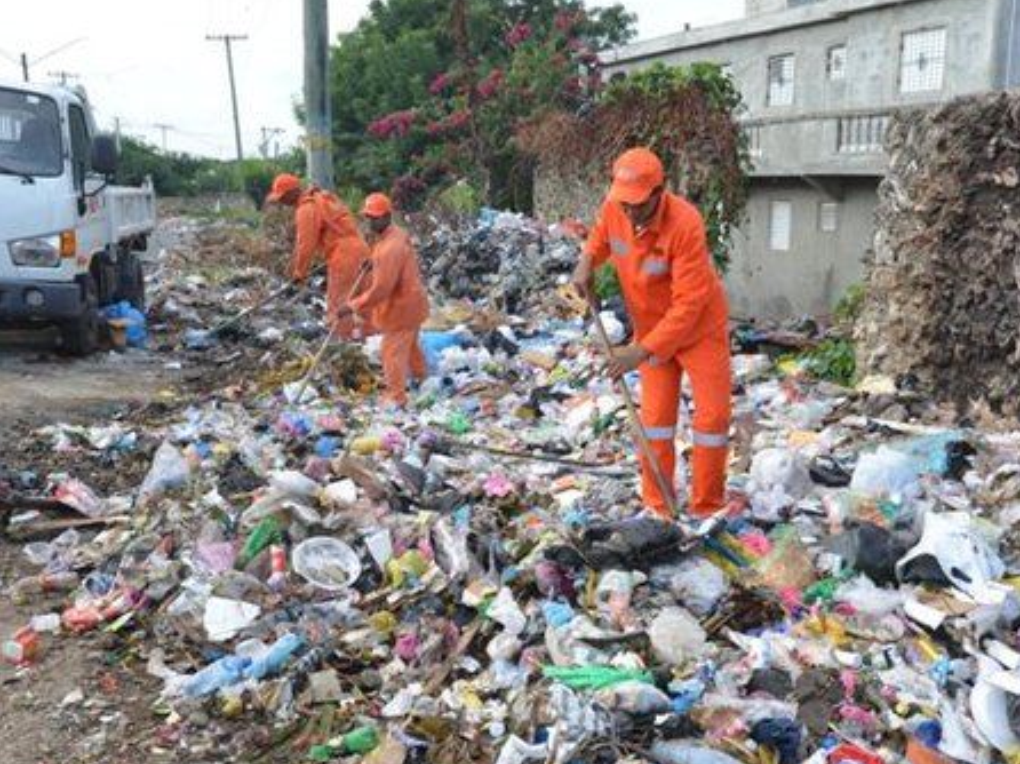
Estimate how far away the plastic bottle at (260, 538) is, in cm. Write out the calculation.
Edges: (237, 561), (282, 524)
Real span ≈ 25.1 cm
Span in pixels = √((282 - 237)² + (561 - 524)²) = 58 px
Focal length ≈ 1070 px
Distance from the camera = focal length · real span / span in pixels = 1070 · 25.1 / 58 = 463.1 cm
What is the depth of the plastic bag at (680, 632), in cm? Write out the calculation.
Edges: (646, 634), (707, 634)
Real span ≈ 21.2 cm
Span in pixels = 707 - 646 = 61 px
Distance from the camera = focal length · real span / span in pixels = 1070 · 21.2 / 61 = 371.9 cm
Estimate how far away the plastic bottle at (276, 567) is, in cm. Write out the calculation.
Edges: (279, 542), (276, 591)
Real span ≈ 20.4 cm
Span in pixels = √((279 - 276)² + (591 - 542)²) = 49 px
Distance from the camera = focal length · real span / span in pixels = 1070 · 20.4 / 49 = 445.5 cm
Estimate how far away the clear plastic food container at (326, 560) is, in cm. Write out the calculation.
Edges: (291, 564), (362, 564)
Real span ≈ 29.2 cm
Span in pixels = 362 - 291 = 71 px
Distance from the camera = focal length · real span / span in pixels = 1070 · 29.2 / 71 = 440.1 cm
